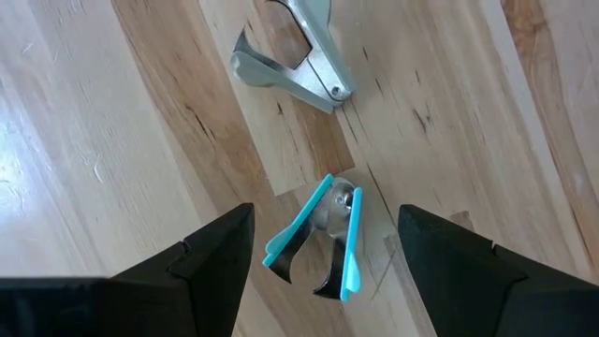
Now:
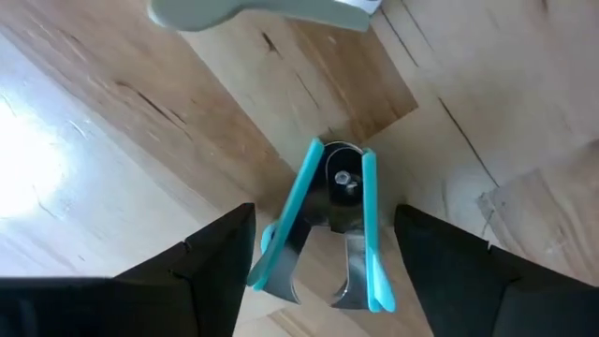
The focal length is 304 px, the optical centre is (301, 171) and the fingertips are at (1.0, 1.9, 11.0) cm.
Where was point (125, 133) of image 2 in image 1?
[176, 136]
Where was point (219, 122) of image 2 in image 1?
[236, 144]
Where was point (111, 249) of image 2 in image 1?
[124, 219]
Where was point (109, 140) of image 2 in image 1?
[163, 138]
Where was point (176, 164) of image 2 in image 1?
[199, 164]
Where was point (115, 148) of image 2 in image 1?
[165, 144]
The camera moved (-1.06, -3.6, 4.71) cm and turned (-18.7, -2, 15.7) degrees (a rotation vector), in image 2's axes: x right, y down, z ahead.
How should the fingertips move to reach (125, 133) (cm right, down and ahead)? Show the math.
Match in image 1: (176, 136)
Lens distortion: small
With the camera's turn undone = (176, 136) rotated by (18.7, 2, -15.7) degrees = (160, 68)
Parallax in y = 68 - 133 = -65 px
Pixels from centre = 68 - 171 = -103 px
Depth = (focal length * move down - pixels from centre * move ahead) / parallax = (304 * (-3.6) - (-103) * 4.71) / (-65) = (-1094.4 - (-485.13)) / (-65) = -609.27 / (-65) = 9.4 cm
Right of the camera = (x - centre x) * depth / focal length = (125 - 301) * 9.4 / 304 = -5.4 cm
Down from the camera = (y - centre y) * depth / focal length = (133 - 171) * 9.4 / 304 = -1.2 cm
Offset = (right, down, depth) - fingertips = (-5.4, -1.2, 9.4) - (1.0, 1.9, 11.0) = (-6.4, -3.1, -1.6) cm
Between the fingers? no
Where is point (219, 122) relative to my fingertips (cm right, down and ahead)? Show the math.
Match in image 1: (236, 144)
Lens distortion: small
With the camera's turn undone = (236, 144) rotated by (18.7, 2, -15.7) degrees = (223, 58)
Parallax in y = 58 - 122 = -64 px
Pixels from centre = 58 - 171 = -113 px
Depth = (focal length * move down - pixels from centre * move ahead) / parallax = (304 * (-3.6) - (-113) * 4.71) / (-64) = (-1094.4 - (-532.23)) / (-64) = -562.17 / (-64) = 8.8 cm
Right of the camera = (x - centre x) * depth / focal length = (219 - 301) * 8.8 / 304 = -2.4 cm
Down from the camera = (y - centre y) * depth / focal length = (122 - 171) * 8.8 / 304 = -1.4 cm
Offset = (right, down, depth) - fingertips = (-2.4, -1.4, 8.8) - (1.0, 1.9, 11.0) = (-3.4, -3.3, -2.2) cm
Between the fingers? no
